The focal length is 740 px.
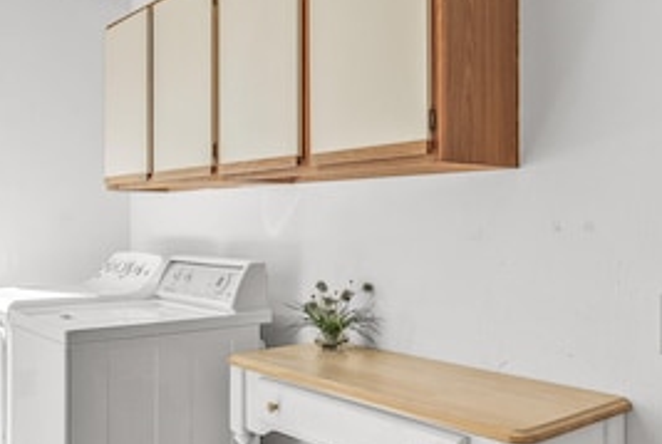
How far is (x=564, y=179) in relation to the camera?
1.90 m

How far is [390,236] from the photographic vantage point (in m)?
2.47

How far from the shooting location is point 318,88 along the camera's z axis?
2199 mm

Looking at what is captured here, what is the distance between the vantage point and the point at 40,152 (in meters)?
3.82

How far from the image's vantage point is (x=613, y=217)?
70.6 inches

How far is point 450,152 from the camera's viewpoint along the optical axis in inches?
72.5

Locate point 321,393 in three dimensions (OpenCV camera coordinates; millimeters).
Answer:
(-20, 467, 2065)

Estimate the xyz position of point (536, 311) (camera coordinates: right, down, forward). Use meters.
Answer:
(0.56, 0.24, 1.98)

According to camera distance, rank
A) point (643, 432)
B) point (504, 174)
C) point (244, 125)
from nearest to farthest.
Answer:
point (643, 432), point (504, 174), point (244, 125)

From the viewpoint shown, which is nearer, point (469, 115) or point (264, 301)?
point (469, 115)

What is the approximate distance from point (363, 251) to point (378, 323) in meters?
0.26

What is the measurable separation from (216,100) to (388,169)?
870mm

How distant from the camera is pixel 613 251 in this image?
70.7 inches

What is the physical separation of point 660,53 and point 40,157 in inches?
121

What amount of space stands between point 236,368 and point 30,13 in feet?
7.78

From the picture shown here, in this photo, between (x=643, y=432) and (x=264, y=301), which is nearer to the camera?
(x=643, y=432)

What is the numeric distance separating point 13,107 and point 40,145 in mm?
218

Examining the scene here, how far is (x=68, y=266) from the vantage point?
12.8ft

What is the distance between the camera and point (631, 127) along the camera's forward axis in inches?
68.8

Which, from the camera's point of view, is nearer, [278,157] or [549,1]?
[549,1]

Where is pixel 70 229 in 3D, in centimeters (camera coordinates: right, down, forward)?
(-132, 3, 392)

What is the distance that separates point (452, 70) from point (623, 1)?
1.46ft

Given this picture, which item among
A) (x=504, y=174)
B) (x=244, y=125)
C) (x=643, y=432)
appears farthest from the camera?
(x=244, y=125)
